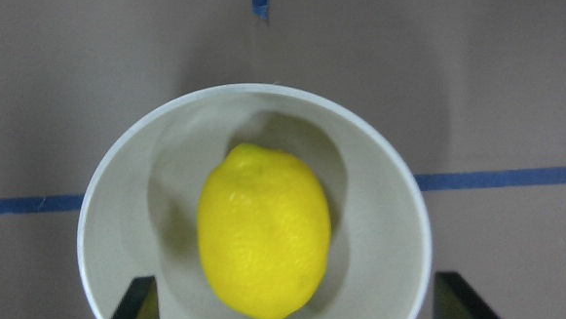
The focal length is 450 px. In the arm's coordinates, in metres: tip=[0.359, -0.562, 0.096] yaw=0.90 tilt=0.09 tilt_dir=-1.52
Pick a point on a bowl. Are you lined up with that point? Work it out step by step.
Bowl: at (136, 227)
Going straight down, the gripper lands at: (292, 234)
Gap right in the picture: about -0.079 m
Gap up in the picture: about -0.005 m
Picture right, in the arm's axes = (cos(yaw), sin(yaw)) = (cos(0.90), sin(0.90)) = (0.622, 0.783)
Picture up, in the arm's axes = (-sin(yaw), cos(yaw)) = (-0.783, 0.622)
Move = gap right * picture right + gap up * picture up = -0.079 * (0.622, 0.783) + (-0.005) * (-0.783, 0.622) = (-0.045, -0.065) m
Target = tip + move = (0.359, -0.562) + (-0.045, -0.065) = (0.314, -0.627) m
Distance to move = sqrt((-0.045)^2 + (-0.065)^2) = 0.079 m
Lined up (within 0.02 m)? 0.079 >= 0.02, so no
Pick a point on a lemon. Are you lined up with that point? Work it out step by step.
Lemon: at (262, 218)
Going straight down, the gripper lands at: (292, 234)
Gap right in the picture: about -0.013 m
Gap up in the picture: about 0.007 m
Picture right, in the arm's axes = (cos(yaw), sin(yaw)) = (cos(0.90), sin(0.90)) = (0.622, 0.783)
Picture up, in the arm's axes = (-sin(yaw), cos(yaw)) = (-0.783, 0.622)
Move = gap right * picture right + gap up * picture up = -0.013 * (0.622, 0.783) + 0.007 * (-0.783, 0.622) = (-0.014, -0.006) m
Target = tip + move = (0.359, -0.562) + (-0.014, -0.006) = (0.345, -0.568) m
Distance to move = sqrt((-0.014)^2 + (-0.006)^2) = 0.015 m
Lined up (within 0.02 m)? 0.015 < 0.02, so yes
